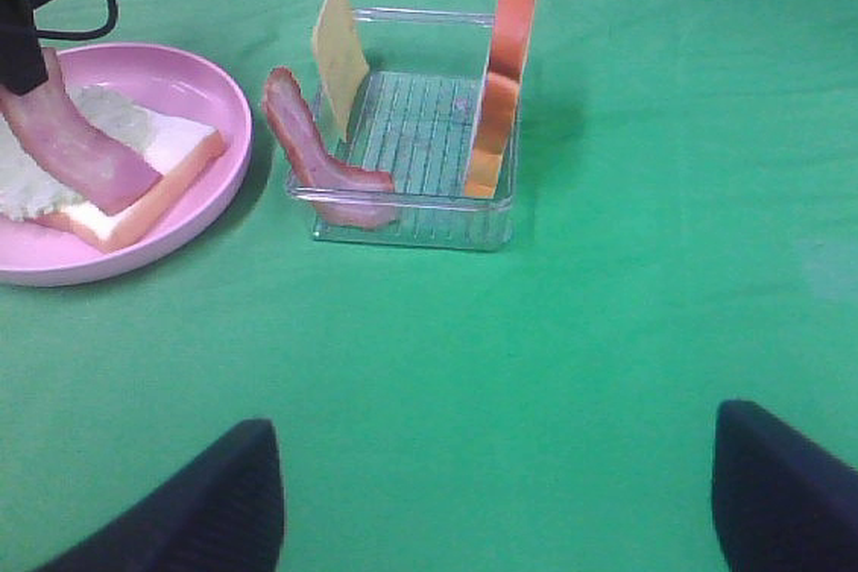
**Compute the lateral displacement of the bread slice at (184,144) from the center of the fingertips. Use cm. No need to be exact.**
Left 18 centimeters

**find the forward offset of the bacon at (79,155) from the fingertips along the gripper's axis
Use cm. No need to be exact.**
~35 centimeters

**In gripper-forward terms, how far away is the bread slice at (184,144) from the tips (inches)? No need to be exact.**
~15 inches

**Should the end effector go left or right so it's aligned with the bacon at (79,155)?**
Left

